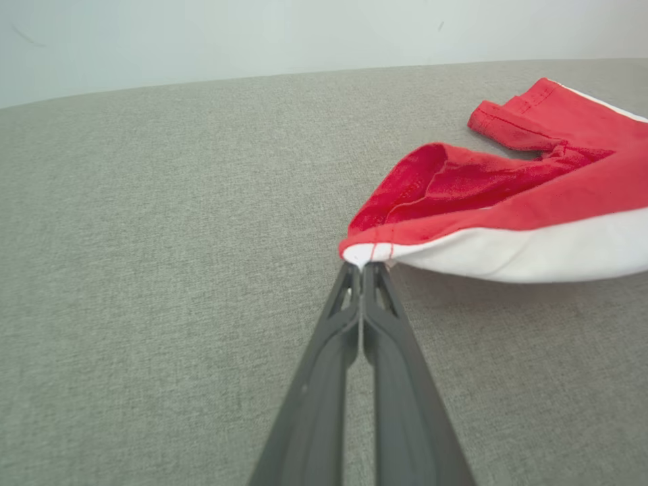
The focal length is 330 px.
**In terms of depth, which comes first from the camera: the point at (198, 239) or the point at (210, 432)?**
Comparing the point at (198, 239) with the point at (210, 432), the nearer to the camera is the point at (210, 432).

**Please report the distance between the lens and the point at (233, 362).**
Measured from the camera, the point at (233, 362) is 149 mm away.

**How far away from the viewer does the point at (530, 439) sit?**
In this image, the depth of the point at (530, 439) is roughly 129 mm.

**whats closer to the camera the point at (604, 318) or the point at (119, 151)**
Of the point at (604, 318) and the point at (119, 151), the shallower in depth is the point at (604, 318).

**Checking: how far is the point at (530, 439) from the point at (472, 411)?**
The straight-line distance between the point at (530, 439) and the point at (472, 411) is 27 mm.

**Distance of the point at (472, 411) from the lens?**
In camera coordinates, the point at (472, 411) has a depth of 135 mm.

